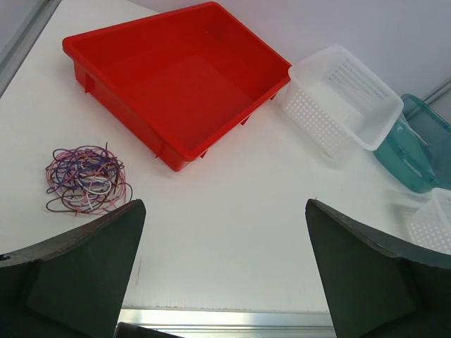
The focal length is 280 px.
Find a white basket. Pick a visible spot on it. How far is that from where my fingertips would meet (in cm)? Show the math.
Where the fingertips would meet: at (216, 207), depth ≈ 14.9 cm
White basket: at (342, 105), depth ≈ 84.3 cm
Forward = object depth - fingertip depth = 84.3 - 14.9 = 69.4 cm
Right of the fingertips ≈ 38.5 cm
Down from the fingertips ≈ -23.7 cm
Straight-line distance = √(forward² + right² + down²) = √(69.4² + 38.5² + (-23.7)²) = 82.8 cm
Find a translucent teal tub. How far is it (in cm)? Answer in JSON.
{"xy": [420, 130], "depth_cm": 95.1}
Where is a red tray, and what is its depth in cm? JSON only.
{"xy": [184, 74], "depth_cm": 63.3}
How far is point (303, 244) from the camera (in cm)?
51.4
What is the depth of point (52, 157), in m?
0.434
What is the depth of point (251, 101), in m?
0.667
